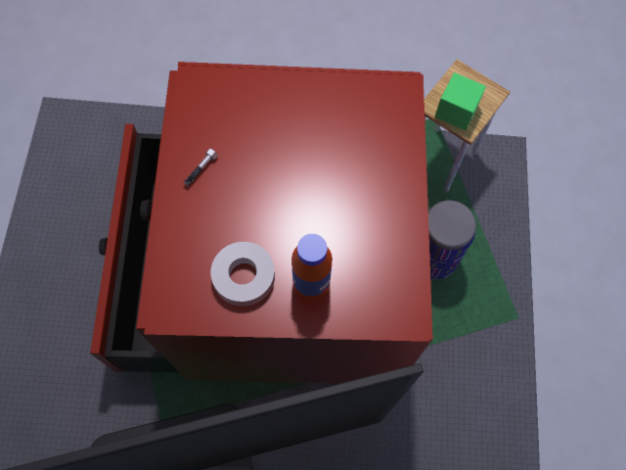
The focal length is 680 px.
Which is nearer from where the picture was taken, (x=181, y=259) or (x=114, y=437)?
(x=181, y=259)

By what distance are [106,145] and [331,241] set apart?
54.7cm

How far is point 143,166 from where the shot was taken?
3.509ft

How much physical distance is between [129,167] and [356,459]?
541 millimetres

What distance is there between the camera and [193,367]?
36.96 inches

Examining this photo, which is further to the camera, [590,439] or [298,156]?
[590,439]

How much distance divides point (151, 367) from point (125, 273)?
0.140 meters

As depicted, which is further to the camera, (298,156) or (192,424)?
(298,156)

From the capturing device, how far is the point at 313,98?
0.883m

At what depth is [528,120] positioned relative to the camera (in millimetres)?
1914

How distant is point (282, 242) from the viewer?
31.81 inches

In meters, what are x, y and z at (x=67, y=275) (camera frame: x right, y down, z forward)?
(-0.384, 0.064, 1.090)

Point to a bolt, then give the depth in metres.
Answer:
[201,166], 0.833 metres

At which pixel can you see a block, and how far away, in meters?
(460, 101), 0.945 meters

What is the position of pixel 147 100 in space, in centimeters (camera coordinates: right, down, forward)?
(-46.0, -37.4, 192.3)

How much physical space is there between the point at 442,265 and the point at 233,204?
0.363 m

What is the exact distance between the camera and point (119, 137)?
1183mm

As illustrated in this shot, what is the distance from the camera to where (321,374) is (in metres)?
0.966

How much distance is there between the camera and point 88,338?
41.47 inches

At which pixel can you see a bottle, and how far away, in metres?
[311, 266], 0.695 metres
